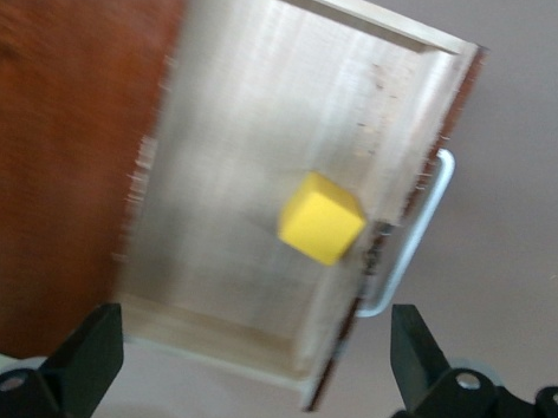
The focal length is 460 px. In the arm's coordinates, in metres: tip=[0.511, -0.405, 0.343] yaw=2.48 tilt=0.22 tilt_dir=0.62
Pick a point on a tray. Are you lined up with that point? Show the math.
Tray: pixel (260, 118)
Going straight down, the gripper lands at: (290, 137)
Offset right in the image ~ -0.024 m
Offset up in the image ~ 0.017 m
Image right, in the arm's axes = (cos(yaw), sin(yaw)) = (cos(2.48), sin(2.48)) = (-0.789, 0.614)
Image up, in the arm's axes = (-sin(yaw), cos(yaw)) = (-0.614, -0.789)
Move = offset right * image right + offset up * image up = -0.024 * (-0.789, 0.614) + 0.017 * (-0.614, -0.789) = (0.008, -0.028) m
Target = tip + move = (0.511, -0.405) + (0.008, -0.028) = (0.519, -0.433) m
Distance to move = sqrt(0.008**2 + (-0.028)**2) = 0.029 m
Lined up (within 0.02 m)? 0.029 >= 0.02, so no
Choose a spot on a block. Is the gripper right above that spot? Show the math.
Block: pixel (320, 217)
Going straight down, the gripper lands at: (290, 137)
Offset right in the image ~ 0.024 m
Offset up in the image ~ -0.051 m
Image right, in the arm's axes = (cos(yaw), sin(yaw)) = (cos(2.48), sin(2.48)) = (-0.789, 0.614)
Image up, in the arm's axes = (-sin(yaw), cos(yaw)) = (-0.614, -0.789)
Move = offset right * image right + offset up * image up = 0.024 * (-0.789, 0.614) + (-0.051) * (-0.614, -0.789) = (0.012, 0.055) m
Target = tip + move = (0.511, -0.405) + (0.012, 0.055) = (0.523, -0.350) m
Distance to move = sqrt(0.012**2 + 0.055**2) = 0.056 m
Lined up (within 0.02 m)? 0.056 >= 0.02, so no
